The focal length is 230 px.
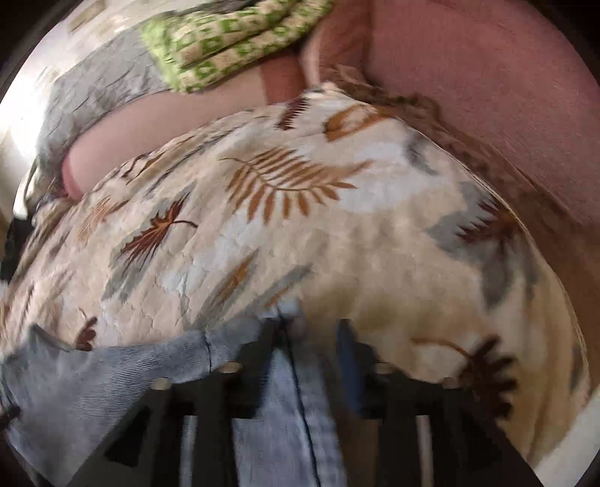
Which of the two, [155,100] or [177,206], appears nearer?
[177,206]

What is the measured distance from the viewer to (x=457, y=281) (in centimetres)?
13.2

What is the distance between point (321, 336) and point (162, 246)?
179 mm

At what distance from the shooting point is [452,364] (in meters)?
0.103

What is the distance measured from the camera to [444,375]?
0.100m

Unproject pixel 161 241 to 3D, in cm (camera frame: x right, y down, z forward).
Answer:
(-14.9, -2.4, 20.5)

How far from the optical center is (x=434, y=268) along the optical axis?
142 millimetres

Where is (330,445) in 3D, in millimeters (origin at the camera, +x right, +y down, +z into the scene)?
(14, 93, 91)

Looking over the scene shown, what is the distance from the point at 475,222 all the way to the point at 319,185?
0.495 feet

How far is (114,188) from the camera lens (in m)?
0.338

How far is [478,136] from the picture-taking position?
0.703 ft

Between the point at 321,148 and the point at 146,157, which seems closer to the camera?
the point at 321,148

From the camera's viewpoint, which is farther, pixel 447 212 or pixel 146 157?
pixel 146 157

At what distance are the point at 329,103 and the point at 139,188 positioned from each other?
38.1cm

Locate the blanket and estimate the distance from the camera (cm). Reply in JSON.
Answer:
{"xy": [300, 225], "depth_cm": 18.5}

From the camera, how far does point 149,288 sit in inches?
6.77

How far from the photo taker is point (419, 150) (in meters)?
0.233

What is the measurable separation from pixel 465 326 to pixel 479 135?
28.0cm
